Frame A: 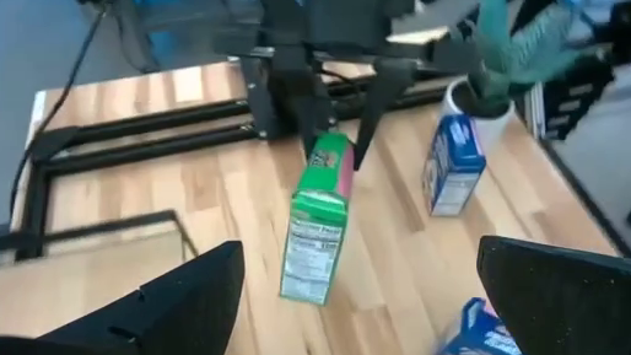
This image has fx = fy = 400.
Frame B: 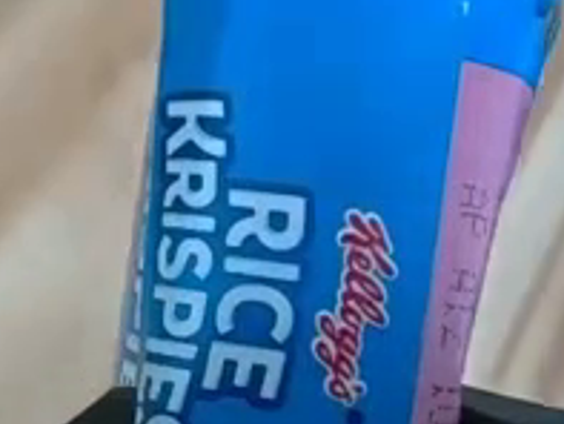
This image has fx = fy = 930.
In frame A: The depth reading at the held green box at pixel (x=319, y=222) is 264 mm.
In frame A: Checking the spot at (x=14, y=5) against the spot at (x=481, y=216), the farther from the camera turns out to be the spot at (x=14, y=5).
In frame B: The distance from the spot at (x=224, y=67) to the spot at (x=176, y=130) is 7 mm.
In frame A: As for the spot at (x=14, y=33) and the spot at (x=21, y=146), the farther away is the spot at (x=14, y=33).
